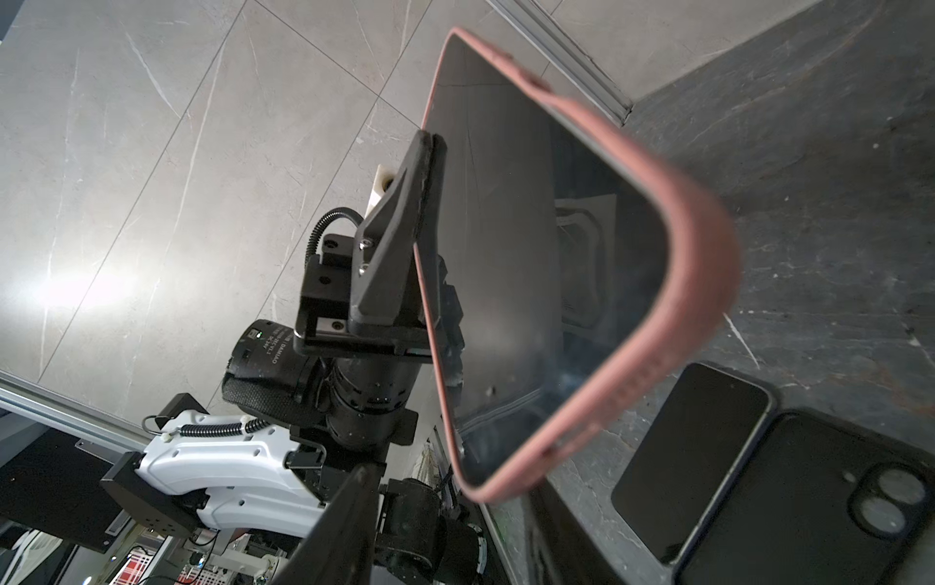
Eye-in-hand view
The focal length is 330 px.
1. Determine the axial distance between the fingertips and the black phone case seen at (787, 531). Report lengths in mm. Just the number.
59
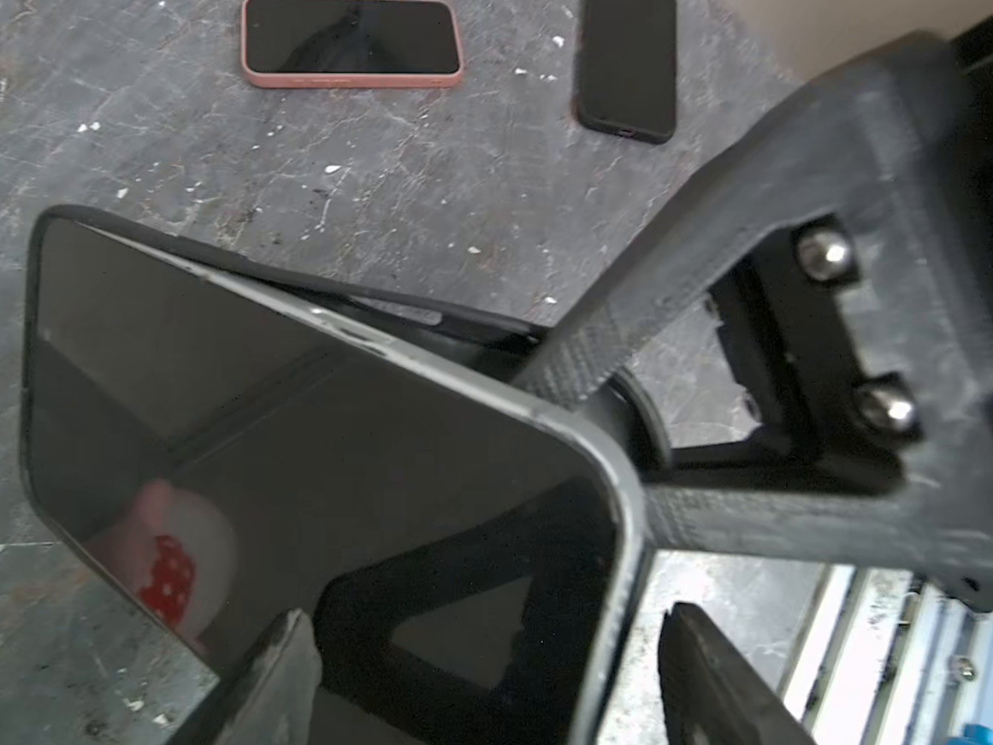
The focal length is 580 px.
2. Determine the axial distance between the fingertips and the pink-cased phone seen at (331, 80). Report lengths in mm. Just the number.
358
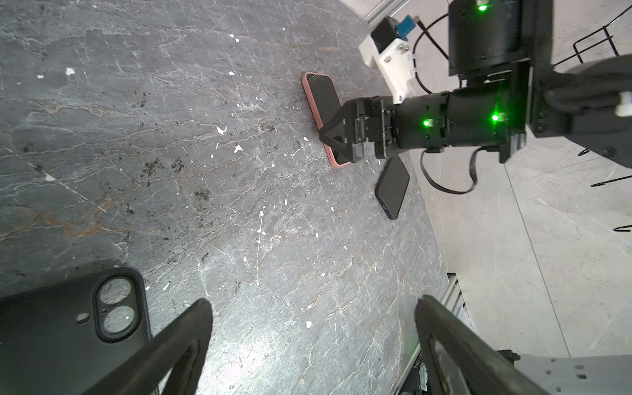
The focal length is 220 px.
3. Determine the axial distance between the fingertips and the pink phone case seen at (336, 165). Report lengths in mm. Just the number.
271
